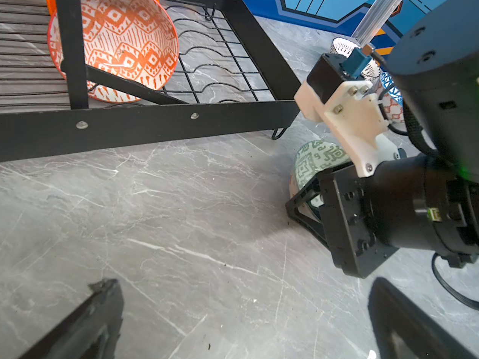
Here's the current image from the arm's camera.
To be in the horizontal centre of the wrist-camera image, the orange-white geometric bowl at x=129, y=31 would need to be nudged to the right.
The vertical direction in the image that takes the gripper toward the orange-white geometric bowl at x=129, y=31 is up.
